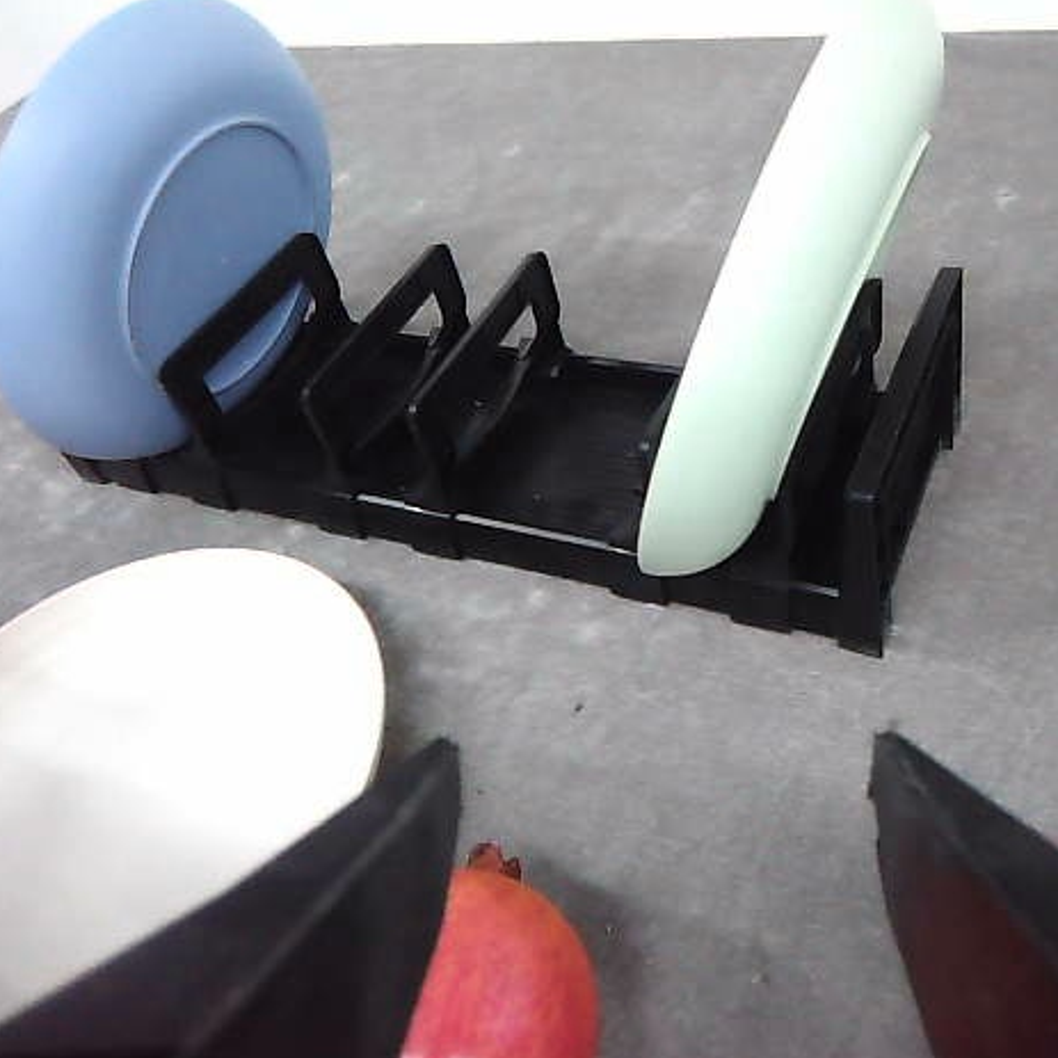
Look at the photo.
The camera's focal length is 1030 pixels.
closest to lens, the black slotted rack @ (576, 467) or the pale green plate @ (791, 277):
pale green plate
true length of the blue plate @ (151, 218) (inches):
7.1
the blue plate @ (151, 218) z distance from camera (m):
0.388
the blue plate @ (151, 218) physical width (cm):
11.0
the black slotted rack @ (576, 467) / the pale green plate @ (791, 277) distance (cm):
21.0
